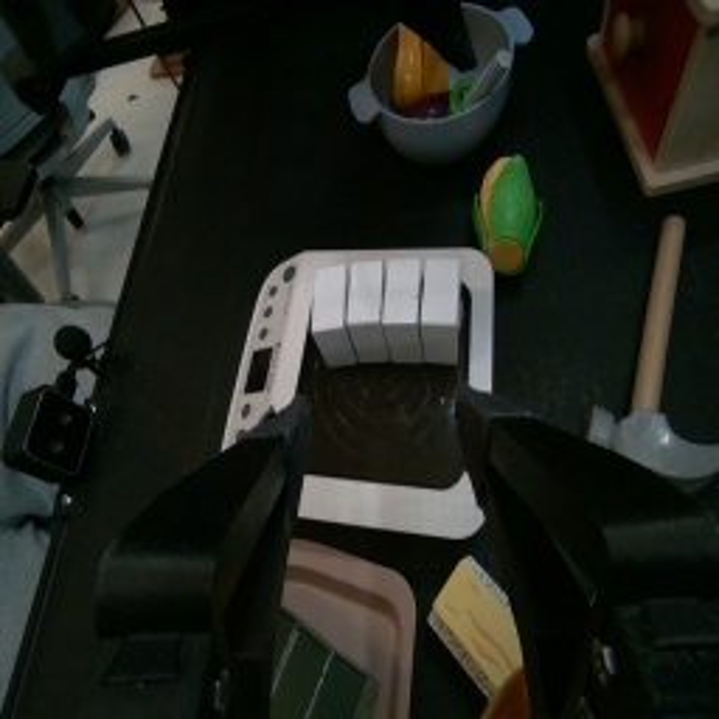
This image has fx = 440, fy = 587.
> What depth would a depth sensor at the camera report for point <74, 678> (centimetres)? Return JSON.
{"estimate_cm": 31.9}
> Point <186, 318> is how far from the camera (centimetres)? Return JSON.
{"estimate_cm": 42.7}
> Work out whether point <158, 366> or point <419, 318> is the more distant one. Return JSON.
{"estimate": "point <158, 366>"}
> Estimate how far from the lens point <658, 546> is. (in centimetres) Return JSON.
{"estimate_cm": 5.8}
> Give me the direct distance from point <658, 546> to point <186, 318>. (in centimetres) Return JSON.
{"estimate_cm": 42.7}
